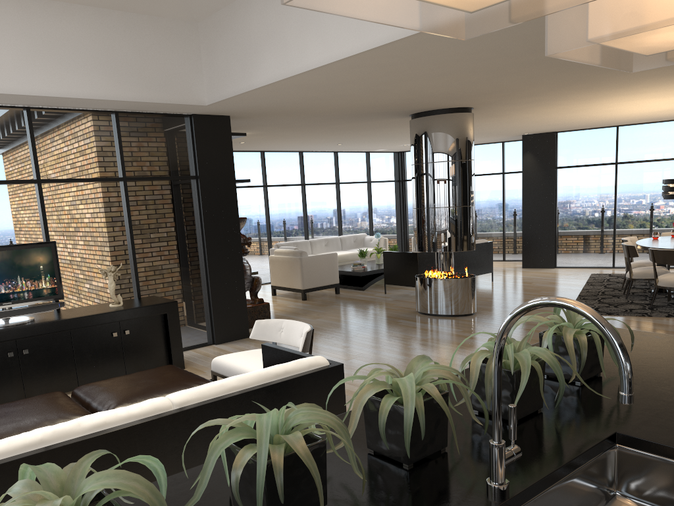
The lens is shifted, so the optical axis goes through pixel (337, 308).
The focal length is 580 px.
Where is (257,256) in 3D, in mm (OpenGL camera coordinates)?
(-1674, 1090, -12165)

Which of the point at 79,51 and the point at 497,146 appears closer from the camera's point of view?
the point at 79,51

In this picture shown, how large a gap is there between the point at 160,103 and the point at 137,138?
0.70 m

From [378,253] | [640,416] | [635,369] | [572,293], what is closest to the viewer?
[640,416]

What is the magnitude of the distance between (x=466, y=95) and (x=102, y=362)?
4850mm

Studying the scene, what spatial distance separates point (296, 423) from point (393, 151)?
13681mm

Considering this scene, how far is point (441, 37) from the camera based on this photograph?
4021 mm

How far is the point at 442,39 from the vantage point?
4.09 m

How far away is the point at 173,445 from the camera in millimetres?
2726

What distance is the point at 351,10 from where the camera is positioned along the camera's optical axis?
1.18 m

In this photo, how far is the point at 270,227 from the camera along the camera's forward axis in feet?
40.4

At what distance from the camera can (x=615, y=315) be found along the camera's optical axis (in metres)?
7.47

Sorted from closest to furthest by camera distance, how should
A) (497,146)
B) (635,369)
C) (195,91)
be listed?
(635,369) → (195,91) → (497,146)

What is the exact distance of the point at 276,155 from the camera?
12.2 meters

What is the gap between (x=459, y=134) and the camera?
7.49 metres

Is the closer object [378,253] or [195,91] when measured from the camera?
[195,91]

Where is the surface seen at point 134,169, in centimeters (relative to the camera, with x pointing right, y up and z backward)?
(-223, 153, -641)

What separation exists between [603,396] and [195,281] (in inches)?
237

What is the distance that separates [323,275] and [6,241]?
17.7 feet

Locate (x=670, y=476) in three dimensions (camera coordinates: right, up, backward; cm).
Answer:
(79, -39, -137)

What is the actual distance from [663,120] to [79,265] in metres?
10.3

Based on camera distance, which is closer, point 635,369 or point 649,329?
point 635,369

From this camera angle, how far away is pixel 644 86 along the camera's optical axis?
6673mm
